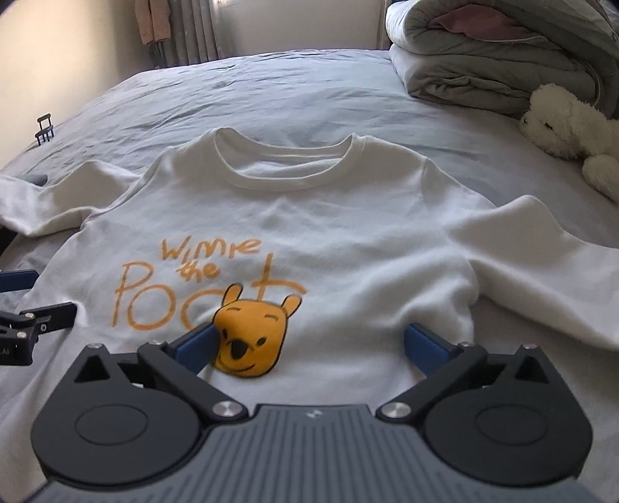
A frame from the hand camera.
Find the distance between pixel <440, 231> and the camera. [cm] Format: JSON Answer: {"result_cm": 17.7}
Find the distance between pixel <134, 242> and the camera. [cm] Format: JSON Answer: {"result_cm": 19.6}
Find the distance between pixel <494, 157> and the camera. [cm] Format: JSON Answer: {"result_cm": 26.7}
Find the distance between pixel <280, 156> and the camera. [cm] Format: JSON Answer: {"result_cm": 27.1}
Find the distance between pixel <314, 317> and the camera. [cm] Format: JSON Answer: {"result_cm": 14.6}
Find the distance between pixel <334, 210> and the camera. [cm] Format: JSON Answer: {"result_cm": 20.9}
